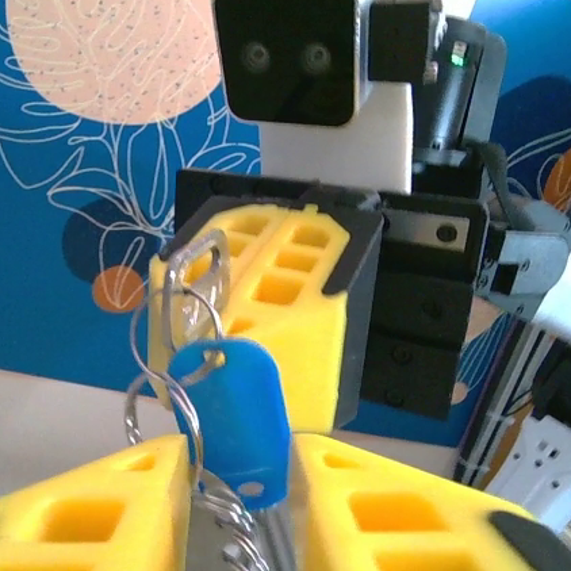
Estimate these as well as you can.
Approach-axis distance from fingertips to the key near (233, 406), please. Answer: around 1.0 cm
